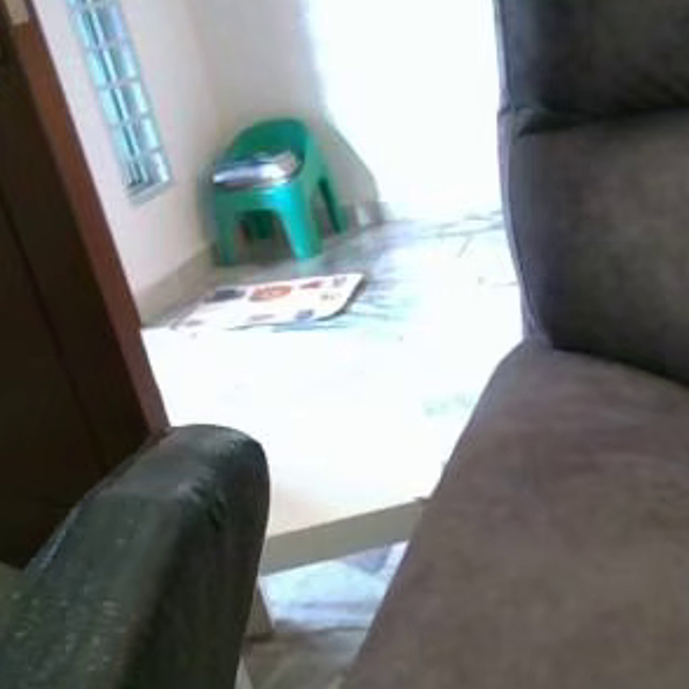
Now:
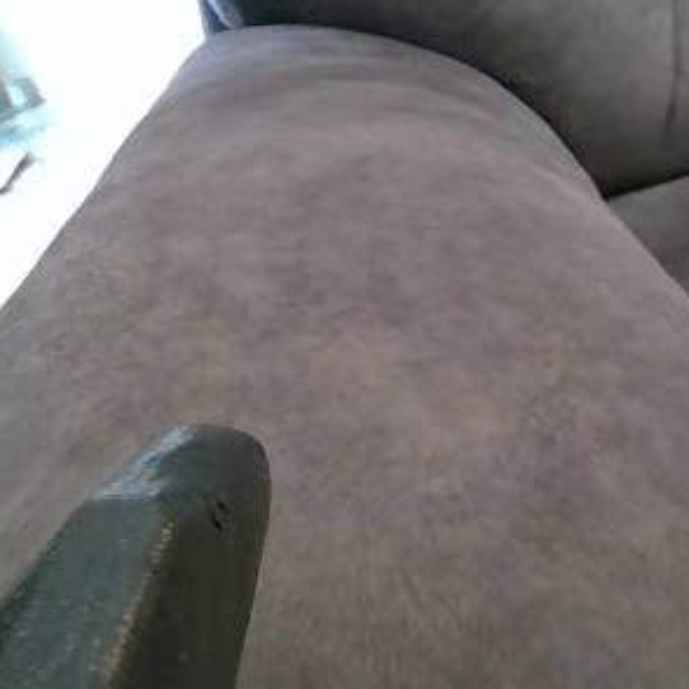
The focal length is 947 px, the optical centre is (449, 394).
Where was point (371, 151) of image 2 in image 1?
[620, 596]
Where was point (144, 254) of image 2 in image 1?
out of view
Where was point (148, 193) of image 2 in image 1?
[456, 608]
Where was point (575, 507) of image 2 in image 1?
out of view
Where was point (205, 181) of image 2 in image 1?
[496, 611]
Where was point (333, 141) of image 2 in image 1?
[594, 578]
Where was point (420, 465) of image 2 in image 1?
out of view
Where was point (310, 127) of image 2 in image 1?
[581, 548]
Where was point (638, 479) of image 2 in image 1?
out of view
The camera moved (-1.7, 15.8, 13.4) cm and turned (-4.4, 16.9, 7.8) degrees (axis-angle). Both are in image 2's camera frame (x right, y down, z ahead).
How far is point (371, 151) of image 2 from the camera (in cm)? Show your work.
Same point in image 1: (620, 596)
Lens distortion: small
Without the rotation = (620, 596) rotated by (4.4, -16.9, -7.8) degrees = (359, 513)
Shift in y = 513 - 151 = 362 px
Pixels from centre = 513 - 394 = 119 px
Depth = (focal length * move down - pixels from centre * move ahead) / shift = (947 * 15.8 - 119 * 13.4) / 362 = (14962.6 - 1594.6) / 362 = 13368 / 362 = 36.9 cm
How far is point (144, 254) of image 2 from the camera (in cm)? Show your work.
Same point in image 1: out of view, so can't triangulate
Estimated depth ~ 28.9 cm
